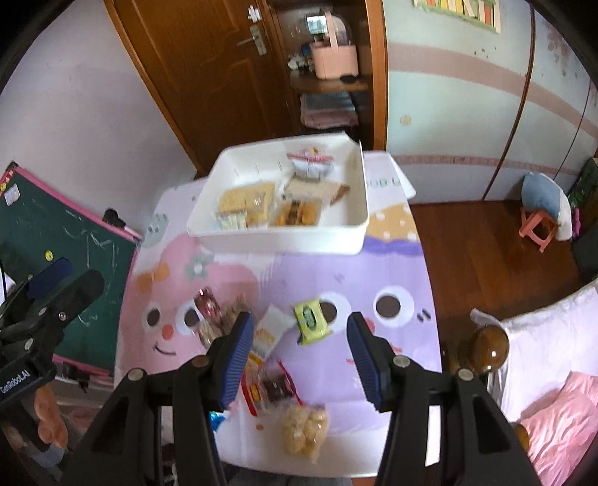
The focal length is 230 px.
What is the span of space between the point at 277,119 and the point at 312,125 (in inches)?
17.12

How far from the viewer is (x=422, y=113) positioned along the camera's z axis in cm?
69.1

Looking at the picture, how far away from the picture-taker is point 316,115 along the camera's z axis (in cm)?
98.8

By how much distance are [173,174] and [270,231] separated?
1426 millimetres

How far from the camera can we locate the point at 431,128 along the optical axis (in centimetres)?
74.3

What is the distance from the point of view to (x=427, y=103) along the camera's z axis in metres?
0.646

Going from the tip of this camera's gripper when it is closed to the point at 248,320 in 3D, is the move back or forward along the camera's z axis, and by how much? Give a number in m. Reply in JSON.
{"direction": "back", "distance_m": 0.018}

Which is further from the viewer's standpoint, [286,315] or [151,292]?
[151,292]

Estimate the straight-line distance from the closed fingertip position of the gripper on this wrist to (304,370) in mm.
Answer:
225

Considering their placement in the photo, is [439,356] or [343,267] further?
[343,267]

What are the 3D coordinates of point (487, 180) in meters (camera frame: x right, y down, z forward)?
(1.106, -0.457, 0.951)

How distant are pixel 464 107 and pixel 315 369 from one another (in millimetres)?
1082

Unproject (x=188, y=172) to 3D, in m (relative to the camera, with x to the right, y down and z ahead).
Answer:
(-0.859, -0.657, 1.534)

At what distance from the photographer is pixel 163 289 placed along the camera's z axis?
0.435 m

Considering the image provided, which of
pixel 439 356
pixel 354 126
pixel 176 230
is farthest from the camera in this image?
pixel 354 126

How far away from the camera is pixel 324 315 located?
347 mm

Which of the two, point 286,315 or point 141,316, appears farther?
point 141,316

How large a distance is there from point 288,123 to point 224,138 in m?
0.476

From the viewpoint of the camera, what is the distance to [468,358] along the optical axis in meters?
0.377

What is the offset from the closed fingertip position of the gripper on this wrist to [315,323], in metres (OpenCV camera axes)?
(0.021, 0.061, 0.198)

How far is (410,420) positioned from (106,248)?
0.891 m

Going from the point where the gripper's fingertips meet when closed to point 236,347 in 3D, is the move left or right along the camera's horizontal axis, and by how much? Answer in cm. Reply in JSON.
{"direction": "left", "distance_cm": 2.8}

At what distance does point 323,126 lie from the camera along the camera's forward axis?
3.270 ft

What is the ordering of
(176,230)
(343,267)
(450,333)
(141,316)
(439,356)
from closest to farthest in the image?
(439,356)
(343,267)
(141,316)
(176,230)
(450,333)

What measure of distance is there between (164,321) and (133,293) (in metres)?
0.148

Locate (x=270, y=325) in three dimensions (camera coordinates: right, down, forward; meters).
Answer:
(-0.046, 0.104, 0.336)

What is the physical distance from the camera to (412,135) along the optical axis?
0.795 meters
